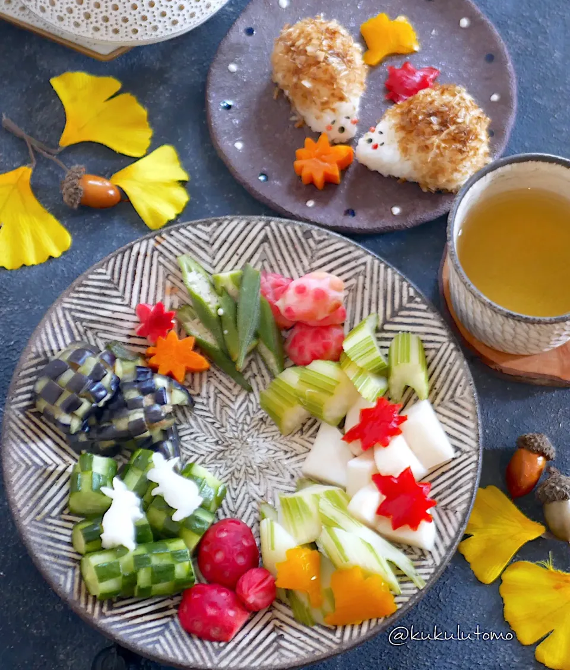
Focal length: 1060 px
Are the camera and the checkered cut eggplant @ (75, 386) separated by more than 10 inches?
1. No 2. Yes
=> 2
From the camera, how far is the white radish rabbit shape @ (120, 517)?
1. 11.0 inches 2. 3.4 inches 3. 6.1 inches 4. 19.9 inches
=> 4
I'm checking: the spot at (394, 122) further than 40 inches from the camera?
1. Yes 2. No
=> 2
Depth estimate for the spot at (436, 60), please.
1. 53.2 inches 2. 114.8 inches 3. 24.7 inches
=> 3
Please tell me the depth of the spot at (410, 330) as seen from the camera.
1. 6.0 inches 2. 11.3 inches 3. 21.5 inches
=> 3
